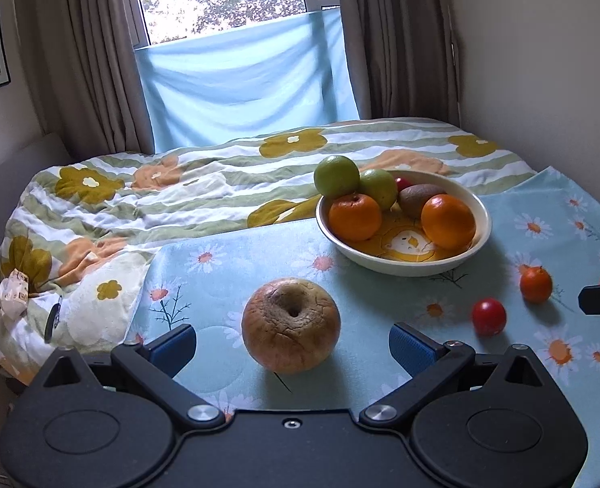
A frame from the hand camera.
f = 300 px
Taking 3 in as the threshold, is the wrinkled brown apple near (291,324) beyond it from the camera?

Yes.

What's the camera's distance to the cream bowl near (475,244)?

Approximately 0.276 m.

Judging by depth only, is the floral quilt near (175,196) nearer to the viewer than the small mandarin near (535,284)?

No.

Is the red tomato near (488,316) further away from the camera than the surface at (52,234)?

No.

